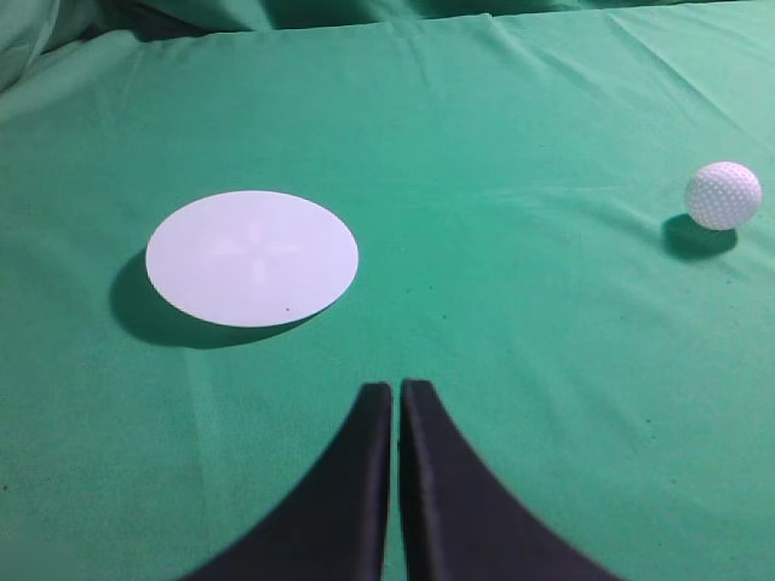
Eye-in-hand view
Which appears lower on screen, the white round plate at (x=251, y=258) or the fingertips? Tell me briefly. The fingertips are lower in the photo.
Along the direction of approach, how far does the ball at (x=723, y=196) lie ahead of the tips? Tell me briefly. 22.9 cm ahead.
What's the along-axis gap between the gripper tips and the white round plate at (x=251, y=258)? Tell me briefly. 22.2 cm in the pointing direction.
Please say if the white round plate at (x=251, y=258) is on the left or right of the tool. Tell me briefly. Confirmed: left.
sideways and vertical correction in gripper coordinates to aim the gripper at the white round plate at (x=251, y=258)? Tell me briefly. Go 8.3 cm left and 4.4 cm down.
